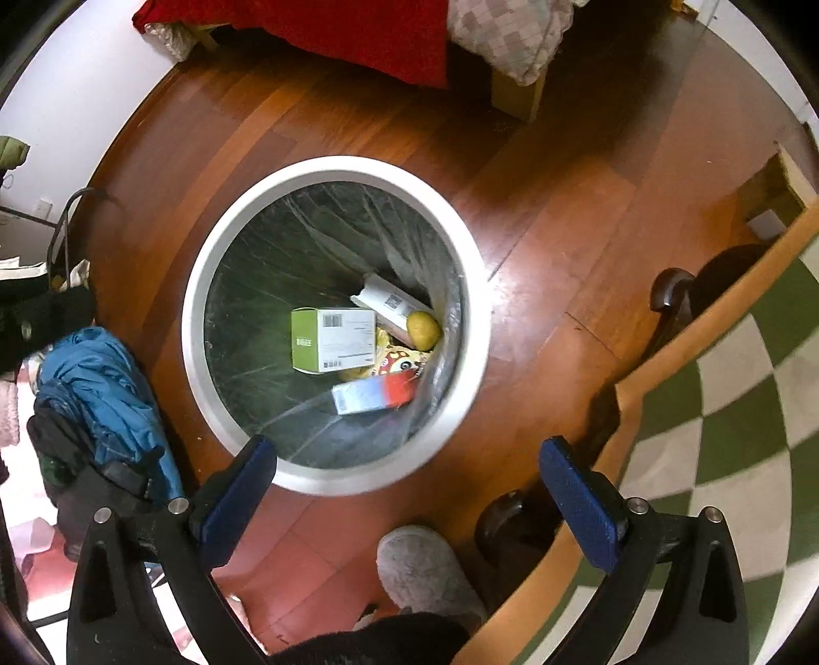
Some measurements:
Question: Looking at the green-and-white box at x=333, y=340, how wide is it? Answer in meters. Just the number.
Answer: 0.067

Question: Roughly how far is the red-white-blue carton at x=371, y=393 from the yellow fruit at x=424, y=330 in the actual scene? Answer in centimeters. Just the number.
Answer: 9.5

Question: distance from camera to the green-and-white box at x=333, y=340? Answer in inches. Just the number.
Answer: 13.1

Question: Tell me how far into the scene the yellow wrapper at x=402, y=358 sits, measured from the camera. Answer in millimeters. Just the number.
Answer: 377

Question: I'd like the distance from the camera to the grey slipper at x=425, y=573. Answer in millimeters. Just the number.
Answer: 364

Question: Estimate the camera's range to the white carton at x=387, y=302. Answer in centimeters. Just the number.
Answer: 38.7

